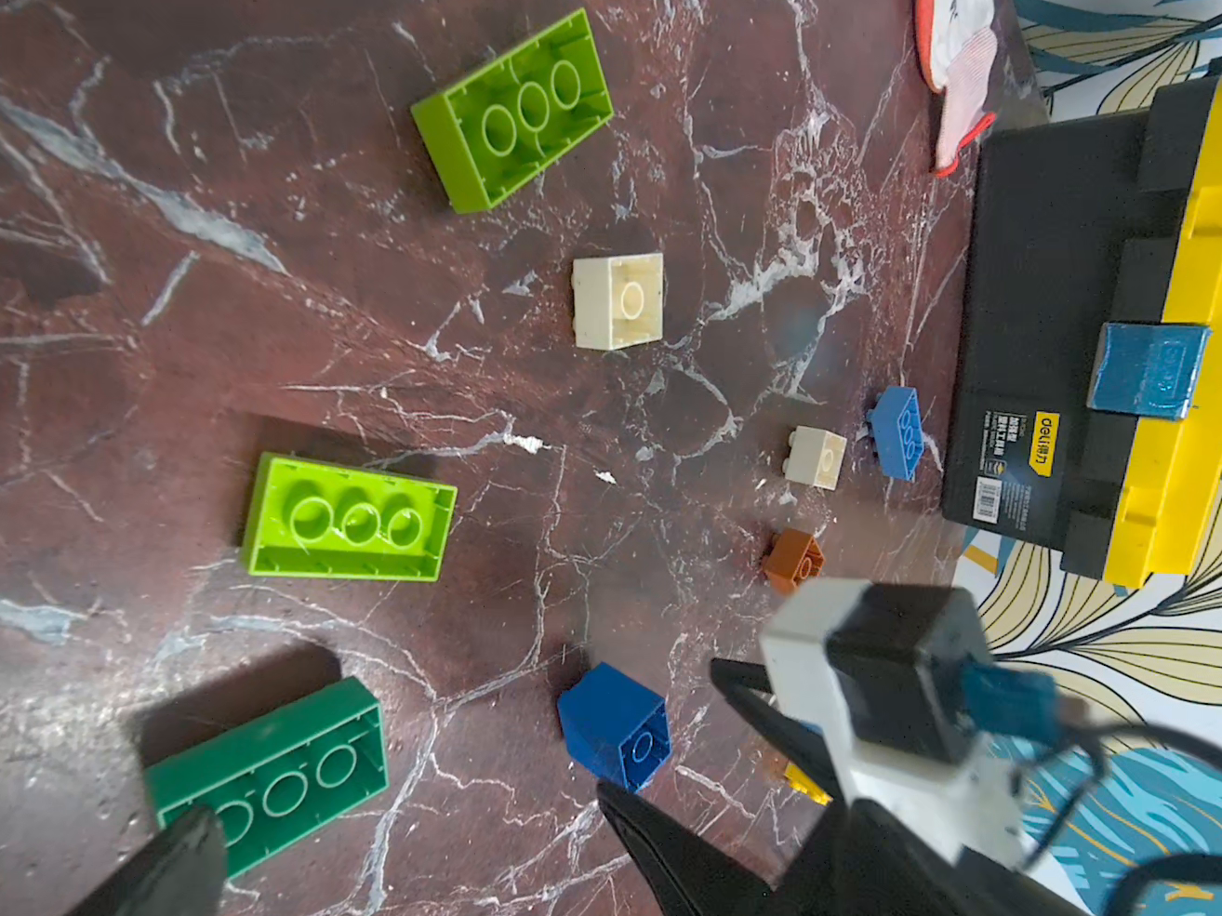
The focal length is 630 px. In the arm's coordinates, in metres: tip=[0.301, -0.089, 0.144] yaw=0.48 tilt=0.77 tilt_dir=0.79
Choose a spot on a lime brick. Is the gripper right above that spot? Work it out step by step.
Lime brick: pixel (351, 522)
Going straight down, the gripper lands at: (240, 571)
Gap right in the image ≈ 0.032 m
Gap up in the image ≈ 0.009 m
Image right, in the arm's axes = (cos(yaw), sin(yaw)) = (cos(0.48), sin(0.48)) = (0.887, 0.462)
Image up, in the arm's axes = (-sin(yaw), cos(yaw)) = (-0.462, 0.887)
Move = gap right · image right + gap up · image up = 0.032 · (0.887, 0.462) + 0.009 · (-0.462, 0.887) = (0.024, 0.023) m
Goal = tip + move = (0.301, -0.089) + (0.024, 0.023) = (0.325, -0.066) m
Distance to move = √(0.024² + 0.023²) = 0.033 m
Lined up (within 0.02 m)? 0.033 ≥ 0.02, so no
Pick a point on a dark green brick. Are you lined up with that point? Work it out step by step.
Dark green brick: pixel (265, 776)
Going straight down, the gripper lands at: (240, 571)
Gap right in the image ≈ -0.006 m, ignoring height (the point only appears right of the landing spot because of the viewpoint)
Gap up in the image ≈ -0.052 m
Image right, in the arm's axes = (cos(yaw), sin(yaw)) = (cos(0.48), sin(0.48)) = (0.887, 0.462)
Image up, in the arm's axes = (-sin(yaw), cos(yaw)) = (-0.462, 0.887)
Move = gap right · image right + gap up · image up = -0.006 · (0.887, 0.462) + (-0.052) · (-0.462, 0.887) = (0.019, -0.049) m
Goal = tip + move = (0.301, -0.089) + (0.019, -0.049) = (0.320, -0.138) m
Distance to move = √(0.019² + (-0.049)²) = 0.053 m
Lined up (within 0.02 m)? 0.053 ≥ 0.02, so no
